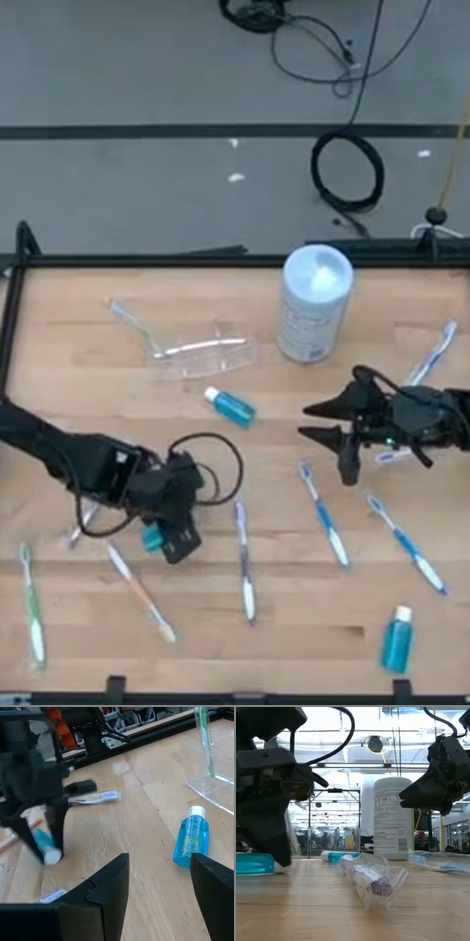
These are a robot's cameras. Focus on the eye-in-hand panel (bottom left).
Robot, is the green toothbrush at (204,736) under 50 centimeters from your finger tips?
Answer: yes
